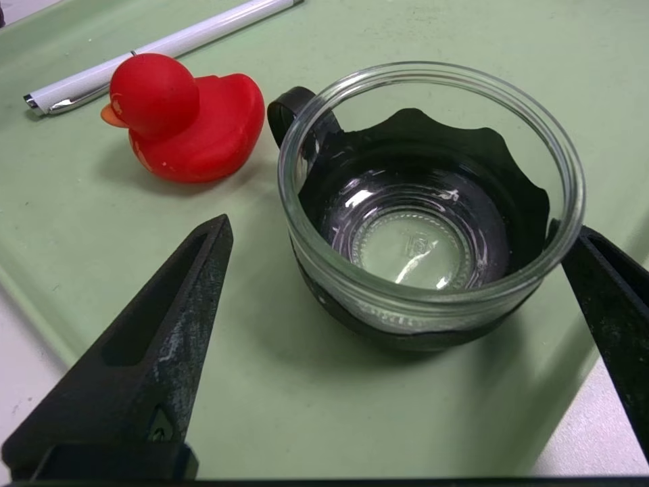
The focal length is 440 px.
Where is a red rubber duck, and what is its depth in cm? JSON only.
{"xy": [191, 117], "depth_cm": 14.8}
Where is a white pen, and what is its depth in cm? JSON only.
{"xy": [71, 92], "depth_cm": 18.1}
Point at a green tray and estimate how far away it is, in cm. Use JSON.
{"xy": [321, 406], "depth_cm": 12.5}
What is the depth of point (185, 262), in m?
0.098
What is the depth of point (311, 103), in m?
0.118
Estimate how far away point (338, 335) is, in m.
0.136
